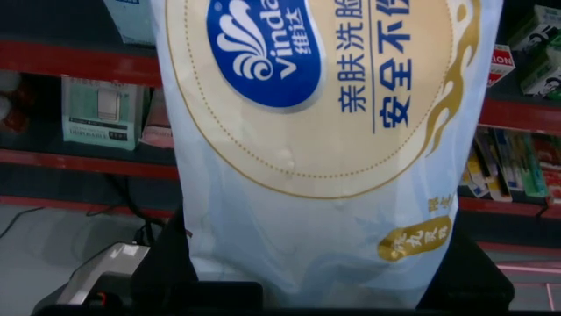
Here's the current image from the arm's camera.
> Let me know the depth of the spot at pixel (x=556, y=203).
It's about 0.776 metres away.
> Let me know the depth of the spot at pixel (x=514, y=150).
It's about 0.811 metres away.
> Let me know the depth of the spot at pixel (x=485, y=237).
It's about 1.099 metres away.
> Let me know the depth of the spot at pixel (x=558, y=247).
It's about 1.090 metres away.
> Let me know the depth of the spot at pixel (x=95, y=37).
It's about 0.351 metres away.
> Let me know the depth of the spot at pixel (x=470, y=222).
It's about 1.114 metres away.
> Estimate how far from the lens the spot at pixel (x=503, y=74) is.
Roughly 0.351 metres from the viewpoint.
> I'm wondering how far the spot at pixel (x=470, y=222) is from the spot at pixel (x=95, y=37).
The distance is about 1.302 metres.
